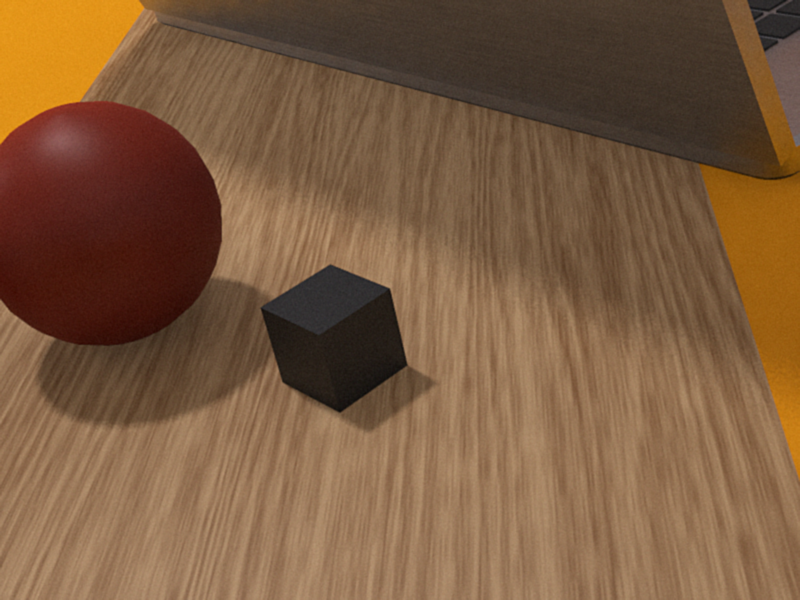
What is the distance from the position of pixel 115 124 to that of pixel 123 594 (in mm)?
123

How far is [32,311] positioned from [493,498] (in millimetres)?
134

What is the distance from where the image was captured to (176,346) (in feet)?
1.13

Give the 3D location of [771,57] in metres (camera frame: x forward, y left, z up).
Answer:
(0.403, -0.120, 0.078)

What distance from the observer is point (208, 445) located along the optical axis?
11.93 inches

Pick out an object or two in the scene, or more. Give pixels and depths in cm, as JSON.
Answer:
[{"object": "ball", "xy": [104, 223], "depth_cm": 31.0}]

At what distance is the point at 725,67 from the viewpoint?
1.086ft

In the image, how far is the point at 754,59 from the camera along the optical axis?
327 millimetres

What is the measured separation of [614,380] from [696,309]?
0.03 metres

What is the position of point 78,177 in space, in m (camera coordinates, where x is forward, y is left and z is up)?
(0.310, 0.080, 0.030)

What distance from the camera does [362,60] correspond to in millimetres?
480

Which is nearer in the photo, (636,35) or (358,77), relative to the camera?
(636,35)

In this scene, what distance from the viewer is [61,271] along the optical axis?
31.2cm

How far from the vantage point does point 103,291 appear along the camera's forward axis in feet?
1.03

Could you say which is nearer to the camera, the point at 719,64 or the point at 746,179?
the point at 719,64

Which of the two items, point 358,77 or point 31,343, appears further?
point 358,77

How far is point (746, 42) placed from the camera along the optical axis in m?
0.32

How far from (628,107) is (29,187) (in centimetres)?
17.8
